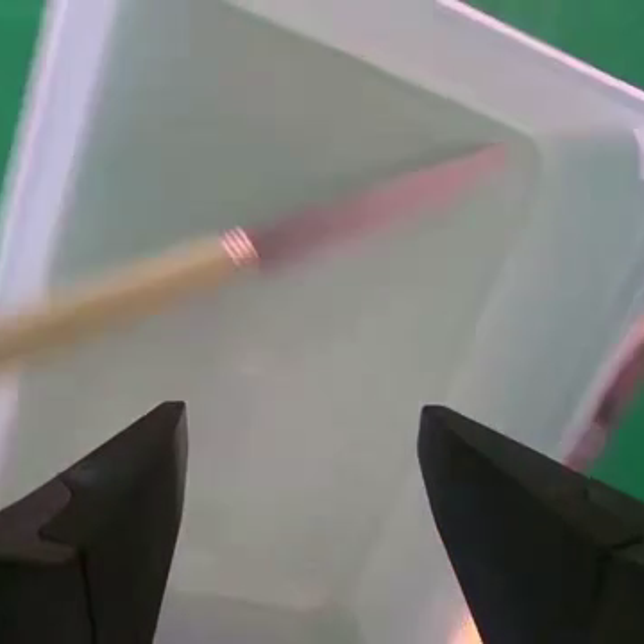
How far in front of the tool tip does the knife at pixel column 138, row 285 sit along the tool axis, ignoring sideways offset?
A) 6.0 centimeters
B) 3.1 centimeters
A)
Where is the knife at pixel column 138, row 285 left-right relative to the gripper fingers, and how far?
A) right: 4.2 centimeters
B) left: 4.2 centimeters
B)
